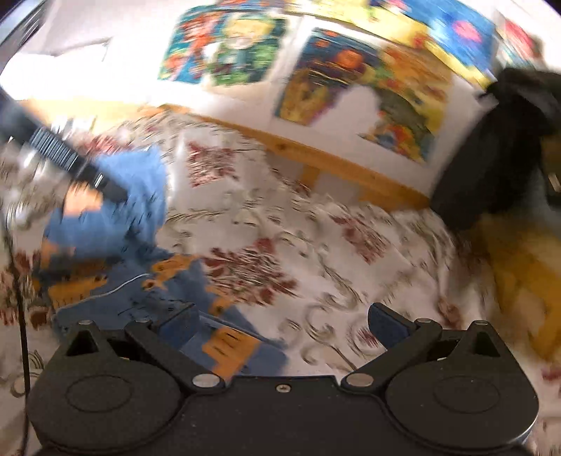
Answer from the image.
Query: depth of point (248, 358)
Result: Approx. 21.9 centimeters
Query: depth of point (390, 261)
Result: Approx. 46.2 centimeters
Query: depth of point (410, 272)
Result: Approx. 43.1 centimeters
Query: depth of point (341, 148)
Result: Approx. 78.8 centimeters
